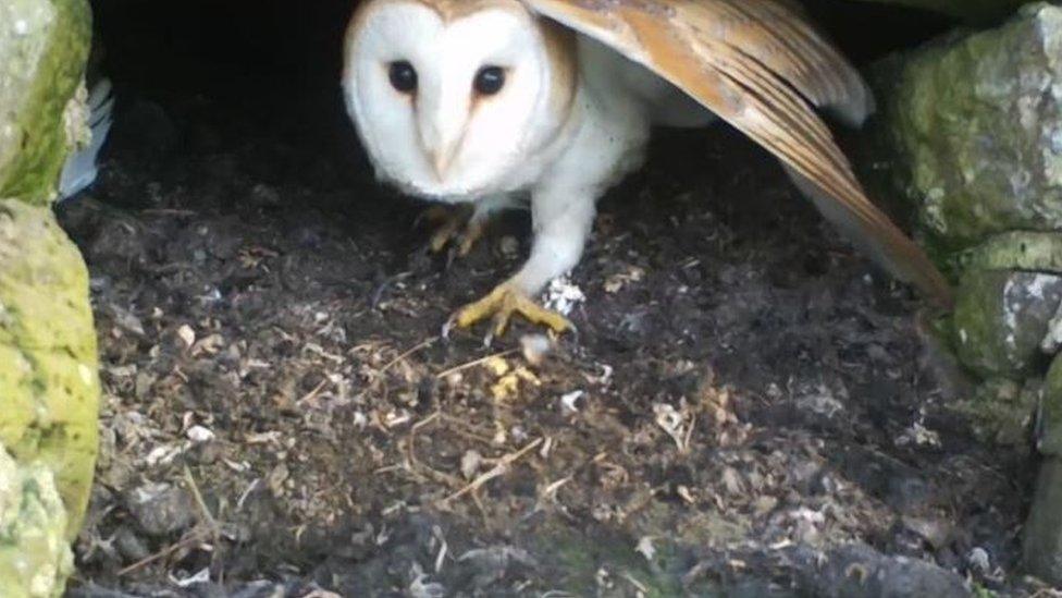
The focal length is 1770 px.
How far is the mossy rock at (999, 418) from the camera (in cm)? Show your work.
Edge pixels: (948, 407), (1038, 407)
True size: about 12.9 cm
Apparent size = 1038 - 948 = 90 px
Distance from the camera = focal length * true size / apparent size = 1770 * 12.9 / 90 = 253.7 cm
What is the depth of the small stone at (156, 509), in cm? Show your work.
Edge pixels: (127, 509), (194, 509)
True size: about 8.3 cm
Apparent size = 194 - 127 = 67 px
Distance from the camera = focal length * true size / apparent size = 1770 * 8.3 / 67 = 219.3 cm
